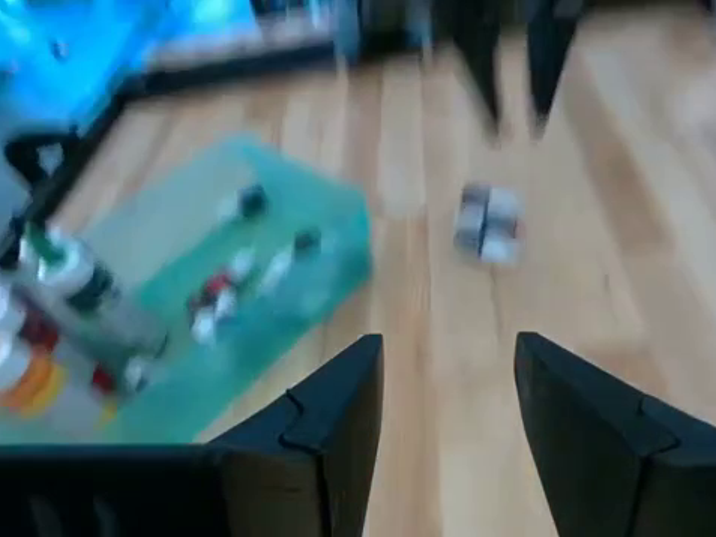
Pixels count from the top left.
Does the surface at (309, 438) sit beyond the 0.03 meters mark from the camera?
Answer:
Yes
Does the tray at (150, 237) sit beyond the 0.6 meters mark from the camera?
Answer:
No
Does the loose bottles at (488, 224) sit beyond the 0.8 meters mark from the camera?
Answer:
No
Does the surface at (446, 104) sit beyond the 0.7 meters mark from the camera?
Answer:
No
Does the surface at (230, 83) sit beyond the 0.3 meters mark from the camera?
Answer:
Yes
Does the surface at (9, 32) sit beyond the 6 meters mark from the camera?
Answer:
No
